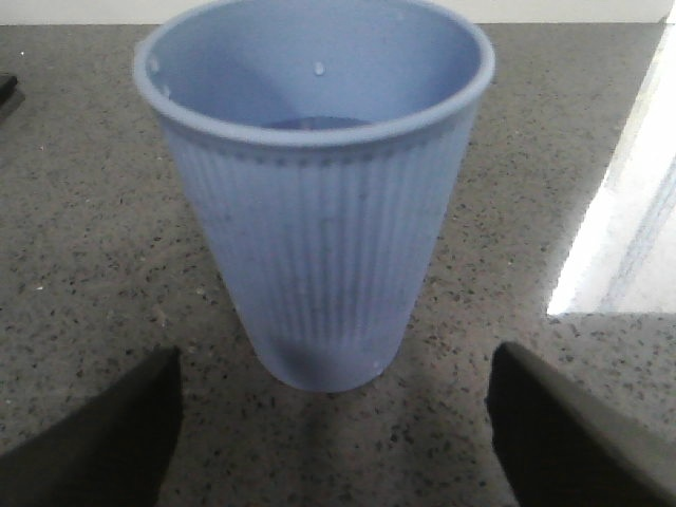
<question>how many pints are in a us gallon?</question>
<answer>8 pints</answer>
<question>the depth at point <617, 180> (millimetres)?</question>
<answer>268</answer>
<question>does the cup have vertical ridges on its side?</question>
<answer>yes, it has vertical ridges running down its side.</answer>
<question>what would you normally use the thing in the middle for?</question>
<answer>holding drinks</answer>
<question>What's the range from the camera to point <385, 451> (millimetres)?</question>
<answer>162</answer>
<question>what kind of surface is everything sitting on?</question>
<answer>it's a grey-brown speckled surface that looks like stone.</answer>
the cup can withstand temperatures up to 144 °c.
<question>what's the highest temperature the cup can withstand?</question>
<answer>144 °c</answer>
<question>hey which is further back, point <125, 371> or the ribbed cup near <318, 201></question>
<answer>point <125, 371></answer>
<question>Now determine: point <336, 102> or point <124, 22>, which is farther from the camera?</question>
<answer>point <124, 22></answer>
